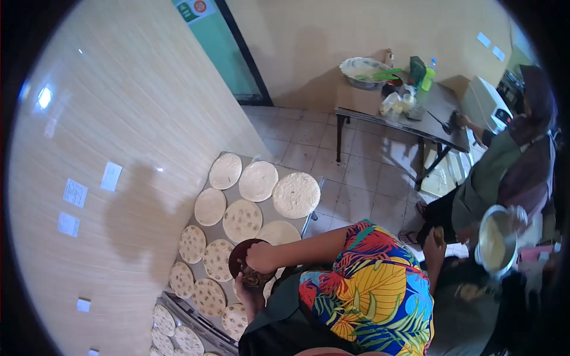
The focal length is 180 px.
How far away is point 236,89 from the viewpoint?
1.958m

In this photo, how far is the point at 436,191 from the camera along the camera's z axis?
119.1 centimetres

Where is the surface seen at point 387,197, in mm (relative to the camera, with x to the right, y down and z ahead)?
(812, 83, 1339)

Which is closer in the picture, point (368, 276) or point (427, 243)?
point (368, 276)

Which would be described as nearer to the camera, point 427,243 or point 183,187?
point 427,243

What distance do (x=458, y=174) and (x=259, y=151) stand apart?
1.761 meters

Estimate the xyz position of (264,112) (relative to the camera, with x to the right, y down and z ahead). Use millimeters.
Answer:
(-283, -860, 1975)

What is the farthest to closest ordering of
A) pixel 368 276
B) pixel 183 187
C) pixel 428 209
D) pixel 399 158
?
1. pixel 399 158
2. pixel 428 209
3. pixel 183 187
4. pixel 368 276

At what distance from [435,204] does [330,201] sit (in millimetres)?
934

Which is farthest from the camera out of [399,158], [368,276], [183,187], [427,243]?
[399,158]

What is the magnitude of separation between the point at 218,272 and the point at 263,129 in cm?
157.2

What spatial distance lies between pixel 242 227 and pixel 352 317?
2.319 feet

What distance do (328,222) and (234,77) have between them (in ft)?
6.053

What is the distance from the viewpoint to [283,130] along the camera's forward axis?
184.2 cm

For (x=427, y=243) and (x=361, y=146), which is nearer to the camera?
(x=427, y=243)

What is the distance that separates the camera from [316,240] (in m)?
0.376

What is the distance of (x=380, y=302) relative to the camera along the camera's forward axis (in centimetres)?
12.3

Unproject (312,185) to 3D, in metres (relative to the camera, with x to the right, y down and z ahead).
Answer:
(0.100, -0.008, 0.752)

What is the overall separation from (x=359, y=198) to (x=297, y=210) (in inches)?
33.89

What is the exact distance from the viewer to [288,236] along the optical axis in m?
0.729

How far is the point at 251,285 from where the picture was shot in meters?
0.449

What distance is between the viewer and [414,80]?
800 millimetres

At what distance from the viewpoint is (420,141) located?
1324 mm
